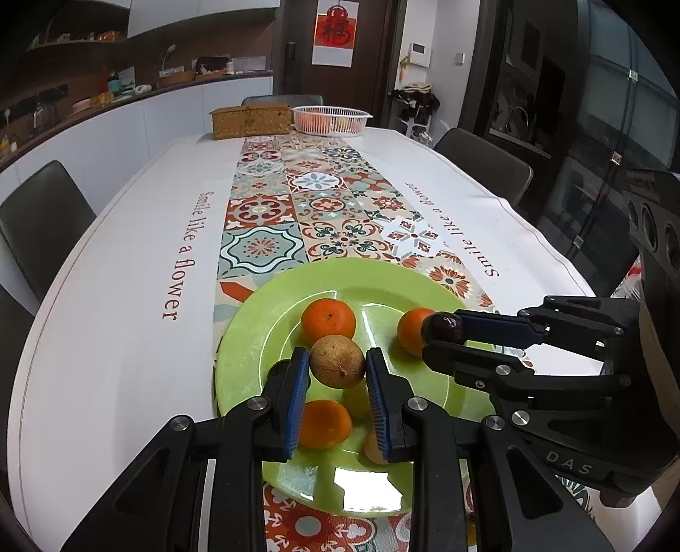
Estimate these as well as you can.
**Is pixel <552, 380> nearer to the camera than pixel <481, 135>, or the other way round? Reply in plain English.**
Comparing how far pixel <481, 135> and pixel <552, 380> are from the camera, the nearer is pixel <552, 380>.

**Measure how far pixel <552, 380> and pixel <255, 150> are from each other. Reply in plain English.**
The Euclidean distance from pixel <552, 380> to pixel <255, 150> measures 27.0 in.

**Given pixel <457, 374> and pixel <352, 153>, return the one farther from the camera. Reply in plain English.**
Out of pixel <457, 374> and pixel <352, 153>, the one further from the camera is pixel <352, 153>.

